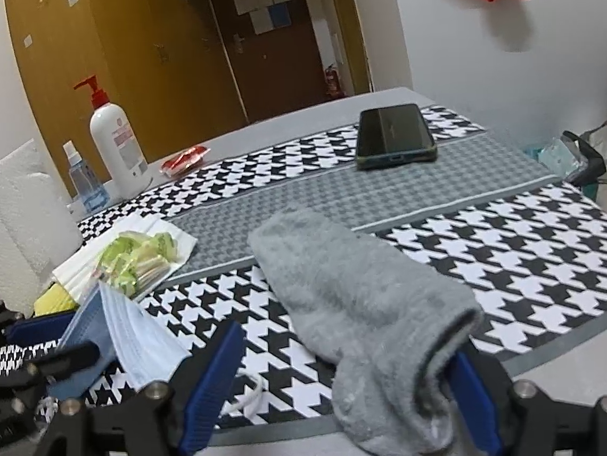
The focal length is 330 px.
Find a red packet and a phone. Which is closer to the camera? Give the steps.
Red packet: at (184, 157), depth ~ 41.2 cm
Phone: at (394, 137), depth ~ 31.5 cm
Comparison: 31.5 < 41.2
Answer: phone
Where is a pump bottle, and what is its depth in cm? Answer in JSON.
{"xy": [117, 147], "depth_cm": 37.3}
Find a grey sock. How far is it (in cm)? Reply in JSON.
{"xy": [366, 302], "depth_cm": 12.7}
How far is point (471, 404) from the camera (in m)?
0.08
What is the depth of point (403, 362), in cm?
9.4
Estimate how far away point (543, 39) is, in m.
1.10
